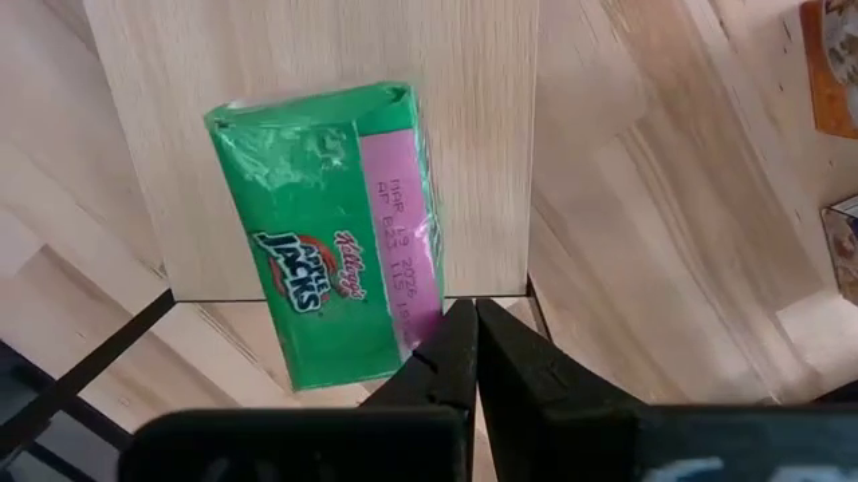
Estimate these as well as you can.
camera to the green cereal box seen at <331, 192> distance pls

3.5 inches

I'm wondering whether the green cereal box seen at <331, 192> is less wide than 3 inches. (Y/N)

Y

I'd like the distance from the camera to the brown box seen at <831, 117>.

9.1 inches

